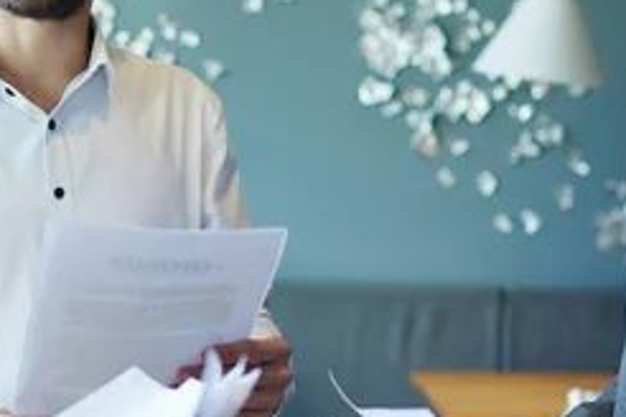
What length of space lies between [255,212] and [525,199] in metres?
0.85

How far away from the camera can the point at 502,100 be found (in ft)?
13.2

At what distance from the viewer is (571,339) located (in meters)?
4.00

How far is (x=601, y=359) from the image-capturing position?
4003 mm

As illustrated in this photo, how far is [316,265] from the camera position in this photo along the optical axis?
4.06 m

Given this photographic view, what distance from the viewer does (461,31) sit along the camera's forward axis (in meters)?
3.98

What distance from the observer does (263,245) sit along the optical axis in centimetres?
143

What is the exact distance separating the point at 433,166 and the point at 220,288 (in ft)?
8.68

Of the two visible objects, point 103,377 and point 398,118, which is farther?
point 398,118

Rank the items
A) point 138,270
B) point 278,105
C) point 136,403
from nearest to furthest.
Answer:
point 136,403
point 138,270
point 278,105

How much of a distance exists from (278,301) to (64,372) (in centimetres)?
252

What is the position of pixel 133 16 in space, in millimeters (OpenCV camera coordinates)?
(-554, -593, 3873)

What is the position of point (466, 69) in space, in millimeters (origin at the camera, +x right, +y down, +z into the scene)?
(479, -434, 4004)

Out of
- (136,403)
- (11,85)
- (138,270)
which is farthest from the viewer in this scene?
(11,85)

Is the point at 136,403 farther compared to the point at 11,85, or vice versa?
the point at 11,85

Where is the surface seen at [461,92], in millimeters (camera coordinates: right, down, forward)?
(463, -363, 4007)

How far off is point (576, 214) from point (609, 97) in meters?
0.38

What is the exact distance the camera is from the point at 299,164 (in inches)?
158

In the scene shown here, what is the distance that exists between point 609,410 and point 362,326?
2206 millimetres

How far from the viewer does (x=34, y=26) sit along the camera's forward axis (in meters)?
1.83

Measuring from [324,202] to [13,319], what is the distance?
7.75 feet

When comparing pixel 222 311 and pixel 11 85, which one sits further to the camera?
pixel 11 85

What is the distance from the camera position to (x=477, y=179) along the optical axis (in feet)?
13.3
